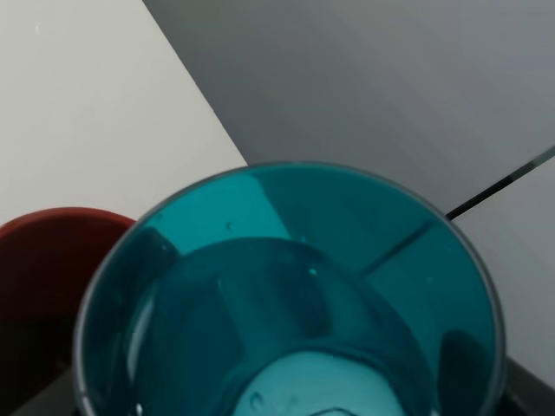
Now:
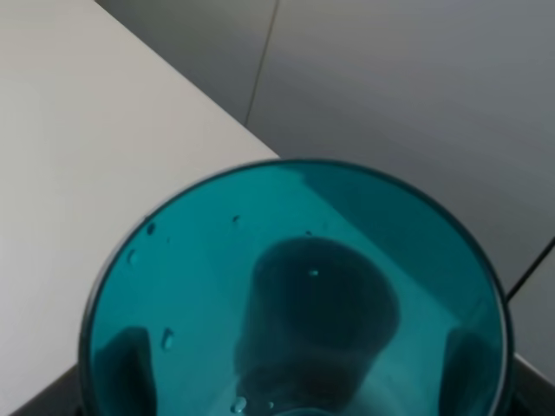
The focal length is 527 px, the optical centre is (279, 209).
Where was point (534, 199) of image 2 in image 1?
[430, 168]
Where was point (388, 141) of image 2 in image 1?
[291, 43]
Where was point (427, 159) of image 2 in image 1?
[328, 80]
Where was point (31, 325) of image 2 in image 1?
out of view
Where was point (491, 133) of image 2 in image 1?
[406, 74]
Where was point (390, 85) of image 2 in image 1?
out of view
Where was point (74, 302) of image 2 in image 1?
out of view
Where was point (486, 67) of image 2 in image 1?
out of view
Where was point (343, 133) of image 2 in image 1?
[242, 14]
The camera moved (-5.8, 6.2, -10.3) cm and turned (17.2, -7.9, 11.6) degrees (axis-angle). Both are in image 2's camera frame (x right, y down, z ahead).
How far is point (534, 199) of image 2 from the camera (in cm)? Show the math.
In image 1: (430, 168)
Lens distortion: small
With the camera's turn undone = (430, 168) rotated by (-17.2, 7.9, -11.6) degrees = (519, 290)
Parallax in y = 290 - 199 = 91 px
Pixels from centre = 290 - 209 = 81 px
Depth = (focal length * move down - pixels from centre * move ahead) / parallax = (527 * 6.2 - 81 * (-10.3)) / 91 = (3267.4 - (-834.3)) / 91 = 4101.7 / 91 = 45.1 cm
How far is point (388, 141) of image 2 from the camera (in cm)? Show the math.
In image 1: (291, 43)
Lens distortion: small
With the camera's turn undone = (291, 43) rotated by (-17.2, 7.9, -11.6) degrees = (345, 199)
Parallax in y = 199 - 141 = 58 px
Pixels from centre = 199 - 209 = -10 px
Depth = (focal length * move down - pixels from centre * move ahead) / parallax = (527 * 6.2 - (-10) * (-10.3)) / 58 = (3267.4 - 103) / 58 = 3164.4 / 58 = 54.6 cm
